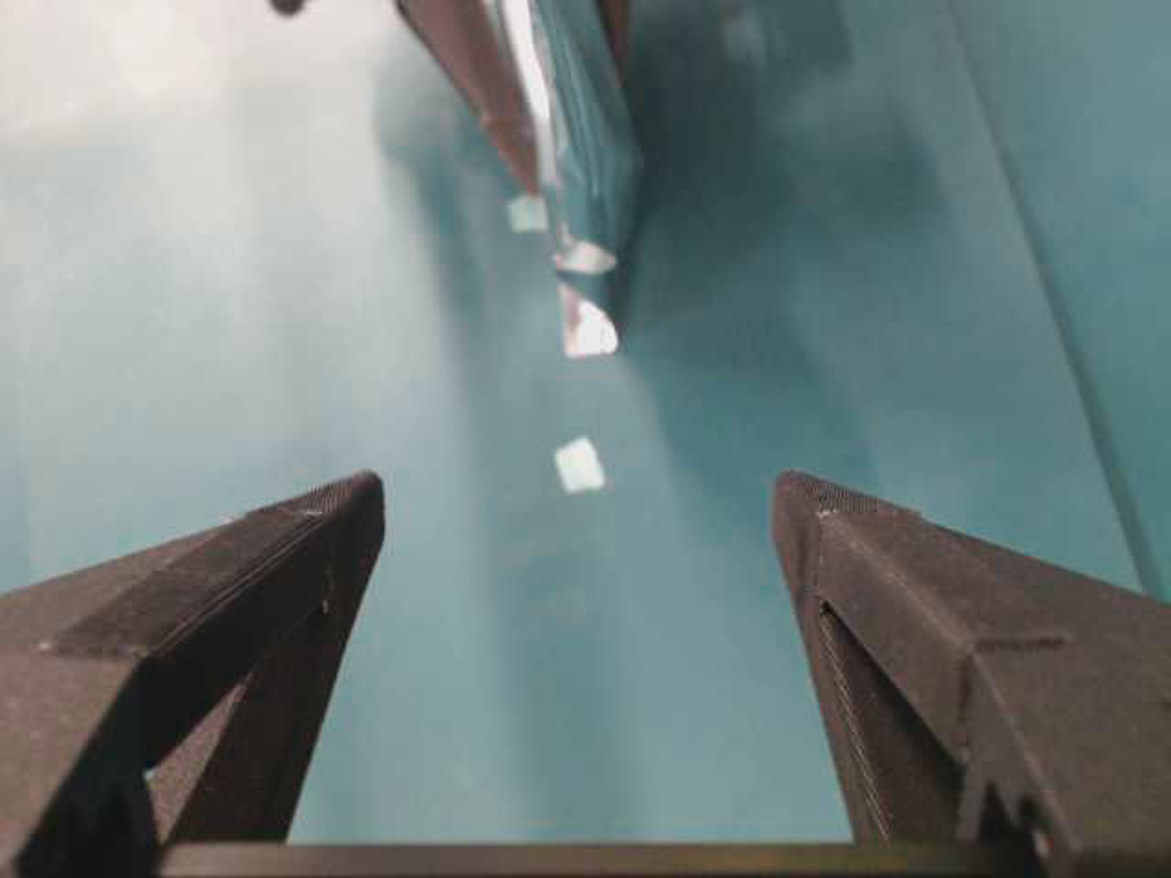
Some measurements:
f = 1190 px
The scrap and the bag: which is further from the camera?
That would be the scrap.
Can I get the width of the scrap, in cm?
I'd put it at 1.4 centimeters.
